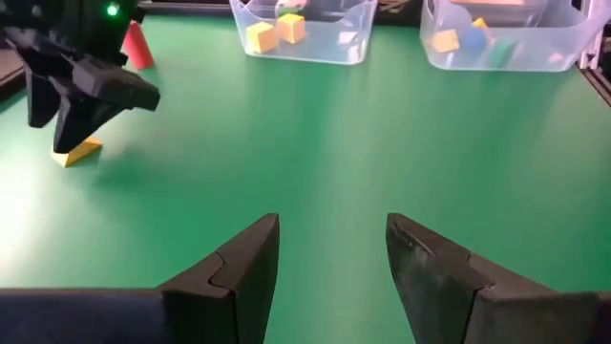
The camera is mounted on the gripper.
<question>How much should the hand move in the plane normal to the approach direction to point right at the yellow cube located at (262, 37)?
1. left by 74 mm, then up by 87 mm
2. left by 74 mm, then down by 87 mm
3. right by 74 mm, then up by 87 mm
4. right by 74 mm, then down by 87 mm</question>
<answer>1. left by 74 mm, then up by 87 mm</answer>
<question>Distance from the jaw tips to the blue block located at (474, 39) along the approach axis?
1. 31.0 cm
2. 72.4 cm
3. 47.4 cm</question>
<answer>1. 31.0 cm</answer>
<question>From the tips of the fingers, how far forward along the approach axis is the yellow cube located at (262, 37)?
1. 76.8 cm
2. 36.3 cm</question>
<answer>2. 36.3 cm</answer>
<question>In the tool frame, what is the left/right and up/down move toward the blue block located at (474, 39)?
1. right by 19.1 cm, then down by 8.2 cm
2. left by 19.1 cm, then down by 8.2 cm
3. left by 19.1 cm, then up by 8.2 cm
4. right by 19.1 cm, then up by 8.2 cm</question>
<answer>4. right by 19.1 cm, then up by 8.2 cm</answer>
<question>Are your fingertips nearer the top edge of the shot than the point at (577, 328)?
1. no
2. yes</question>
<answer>2. yes</answer>
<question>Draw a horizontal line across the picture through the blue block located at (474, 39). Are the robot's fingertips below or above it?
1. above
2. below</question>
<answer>2. below</answer>
